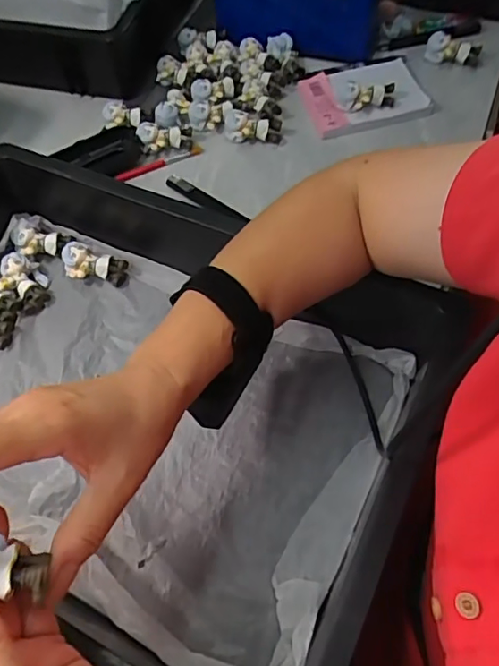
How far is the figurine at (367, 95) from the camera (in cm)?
56.8
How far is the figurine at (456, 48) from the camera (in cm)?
59.7
